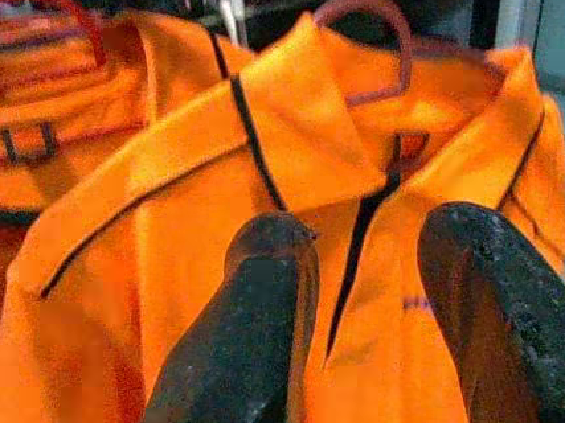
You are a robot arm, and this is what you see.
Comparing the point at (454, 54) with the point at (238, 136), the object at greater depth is the point at (454, 54).
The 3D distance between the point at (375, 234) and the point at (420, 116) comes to 7.0 centimetres.
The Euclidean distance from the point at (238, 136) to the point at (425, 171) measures 11.2 centimetres.
